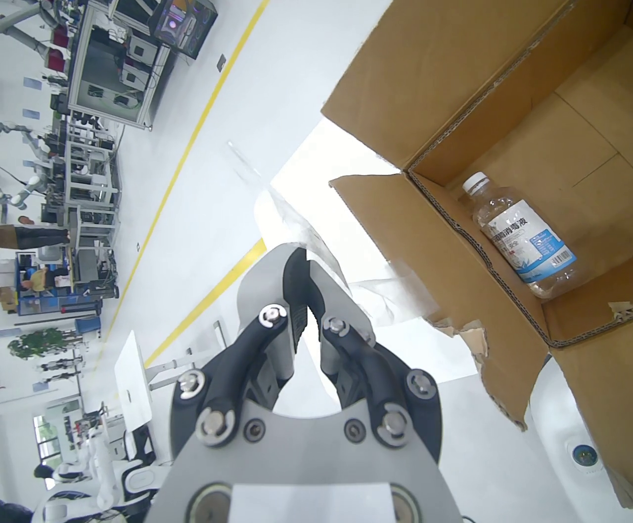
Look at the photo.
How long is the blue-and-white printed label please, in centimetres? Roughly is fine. Looks like 9 centimeters.
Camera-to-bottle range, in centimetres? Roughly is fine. Maybe 26 centimeters.
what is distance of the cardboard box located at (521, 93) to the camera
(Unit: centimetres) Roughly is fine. Roughly 24 centimeters from the viewpoint.
